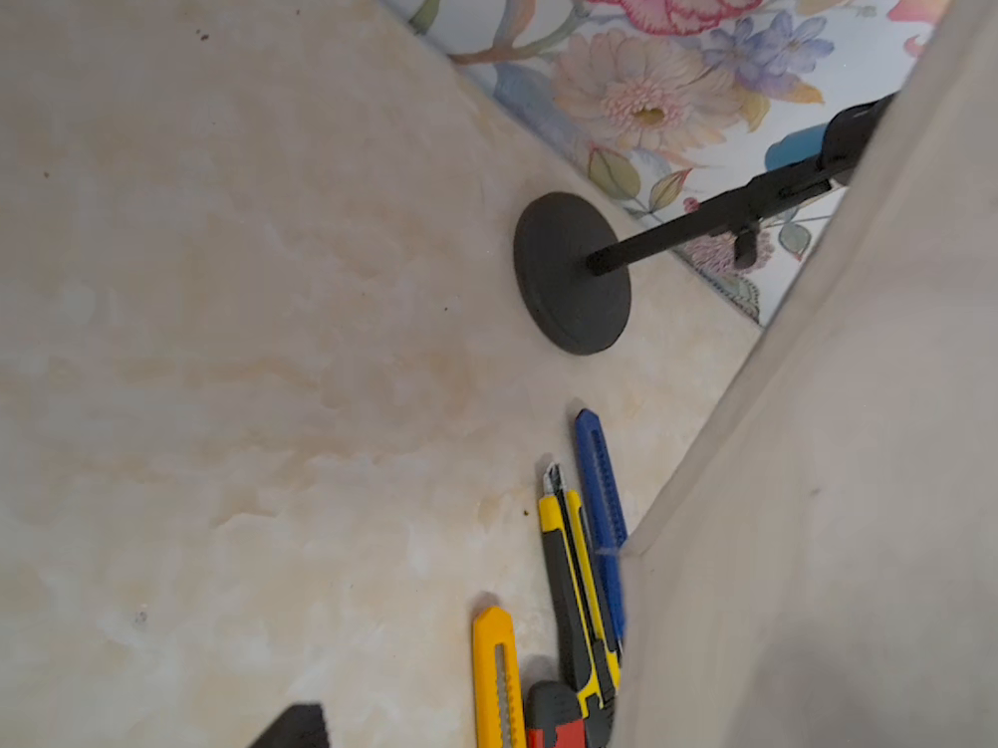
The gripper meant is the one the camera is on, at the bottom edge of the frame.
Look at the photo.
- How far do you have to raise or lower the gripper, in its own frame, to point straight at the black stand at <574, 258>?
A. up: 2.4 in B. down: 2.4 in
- B
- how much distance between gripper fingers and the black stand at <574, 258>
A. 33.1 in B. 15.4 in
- B
